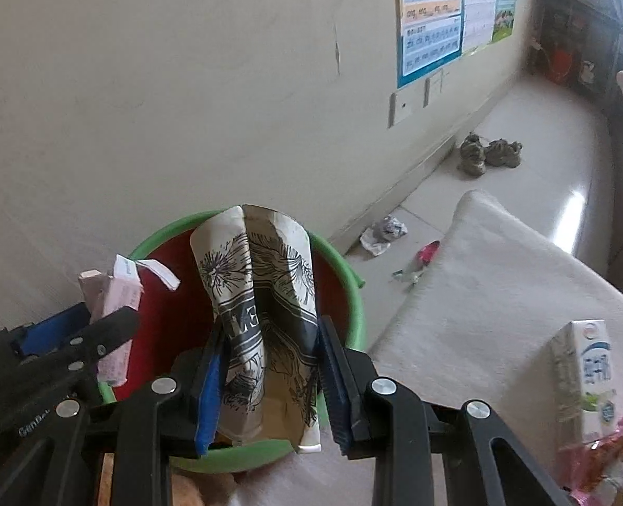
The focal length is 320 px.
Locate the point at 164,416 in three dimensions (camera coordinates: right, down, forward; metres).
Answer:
(-0.036, 0.042, 0.068)

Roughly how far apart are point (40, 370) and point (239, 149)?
40.6 cm

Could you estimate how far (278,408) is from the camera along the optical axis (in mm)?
108

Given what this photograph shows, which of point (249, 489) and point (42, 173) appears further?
point (42, 173)

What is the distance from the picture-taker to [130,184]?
0.341 meters

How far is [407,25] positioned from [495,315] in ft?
1.985

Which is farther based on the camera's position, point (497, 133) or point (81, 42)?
point (497, 133)

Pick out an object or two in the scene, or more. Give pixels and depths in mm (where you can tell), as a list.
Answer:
- upright milk carton (582, 376)
- flattened paper cup (261, 298): 112 mm

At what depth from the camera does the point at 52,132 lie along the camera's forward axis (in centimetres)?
23.3

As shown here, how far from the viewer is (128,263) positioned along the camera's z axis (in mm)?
166

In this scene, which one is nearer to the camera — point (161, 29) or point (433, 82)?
point (161, 29)

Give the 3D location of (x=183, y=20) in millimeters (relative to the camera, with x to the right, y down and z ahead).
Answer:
(-133, -259, 266)

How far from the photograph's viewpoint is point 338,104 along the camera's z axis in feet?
1.756

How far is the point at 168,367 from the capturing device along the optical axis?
35.1 centimetres

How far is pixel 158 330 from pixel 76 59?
318 millimetres

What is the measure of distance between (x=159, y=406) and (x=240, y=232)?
0.198ft

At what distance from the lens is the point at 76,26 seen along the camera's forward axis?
0.187 meters

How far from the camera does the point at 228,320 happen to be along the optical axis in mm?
99
